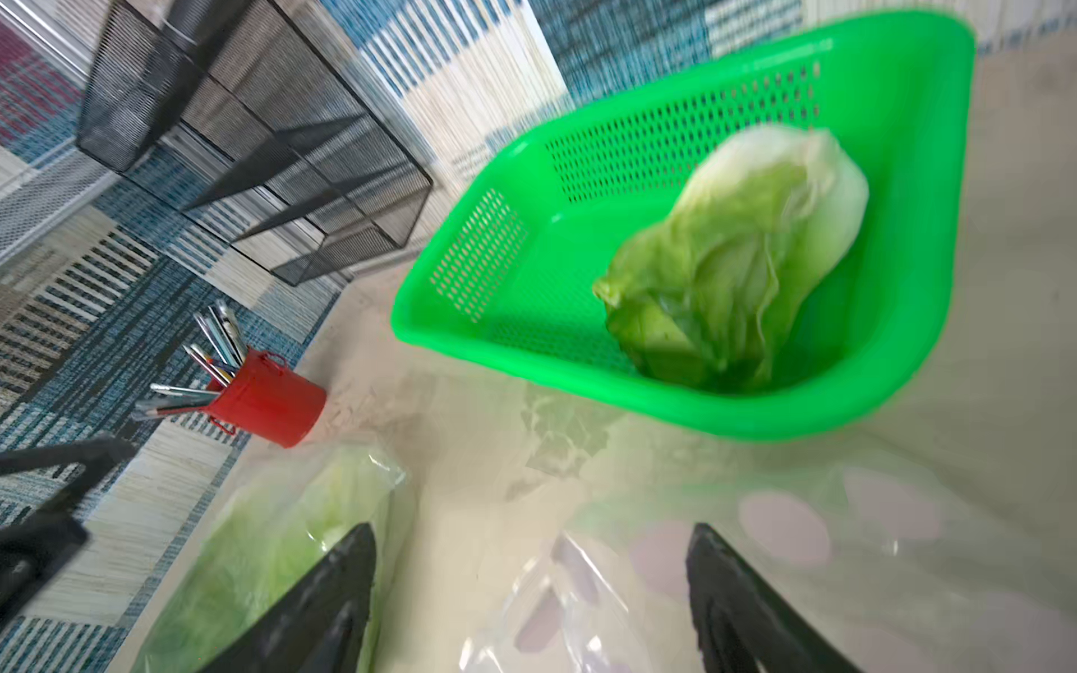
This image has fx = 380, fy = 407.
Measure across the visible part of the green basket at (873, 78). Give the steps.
Real size ~ 38.2 cm
Edge pixels: (469, 188), (955, 237)
Size in pixels = sqrt((955 - 469)**2 + (237 - 188)**2) = 488 px
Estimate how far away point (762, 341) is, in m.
0.191
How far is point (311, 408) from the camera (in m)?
0.539
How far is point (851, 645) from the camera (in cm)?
16.4
